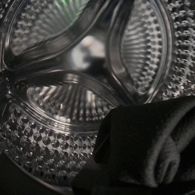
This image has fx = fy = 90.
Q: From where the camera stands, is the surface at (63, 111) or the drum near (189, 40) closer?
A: drum near (189, 40)
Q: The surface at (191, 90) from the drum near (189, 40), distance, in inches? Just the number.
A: 5.6
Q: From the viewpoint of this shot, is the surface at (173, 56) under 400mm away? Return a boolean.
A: true
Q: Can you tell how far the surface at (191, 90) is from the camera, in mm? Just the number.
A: 148
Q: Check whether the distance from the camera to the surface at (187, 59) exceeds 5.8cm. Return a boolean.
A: true
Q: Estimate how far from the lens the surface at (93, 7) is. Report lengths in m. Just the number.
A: 0.123
